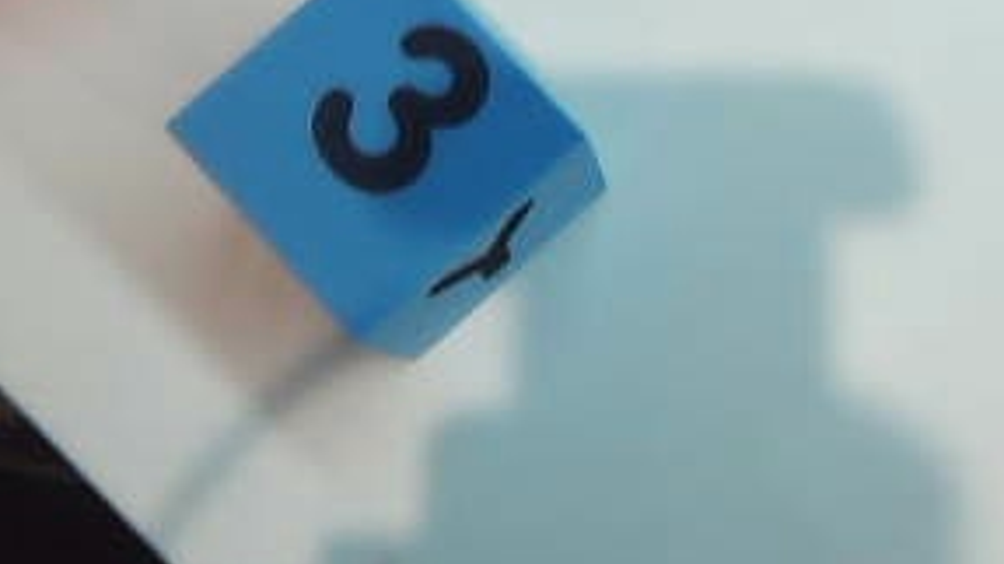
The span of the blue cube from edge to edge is 49 millimeters.
